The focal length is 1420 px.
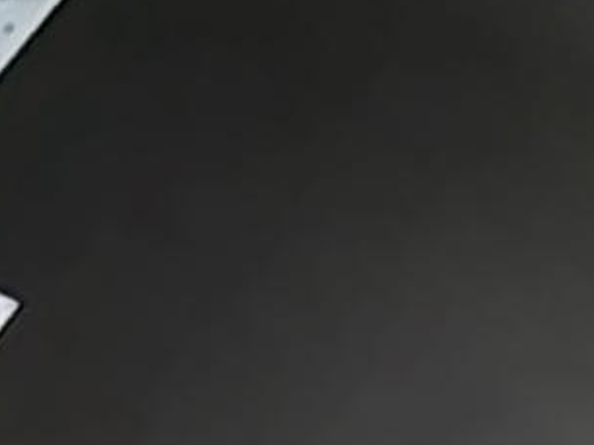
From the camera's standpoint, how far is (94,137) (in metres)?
0.371

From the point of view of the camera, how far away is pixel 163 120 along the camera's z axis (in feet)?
1.217

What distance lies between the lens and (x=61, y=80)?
1.234 ft

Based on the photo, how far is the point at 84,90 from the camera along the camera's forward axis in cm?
37.5

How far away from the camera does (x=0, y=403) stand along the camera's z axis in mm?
332

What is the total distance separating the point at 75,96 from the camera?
37.5 cm

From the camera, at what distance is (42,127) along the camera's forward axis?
14.59 inches

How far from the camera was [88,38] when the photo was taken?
38.1cm

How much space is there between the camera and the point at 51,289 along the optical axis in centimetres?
34.1
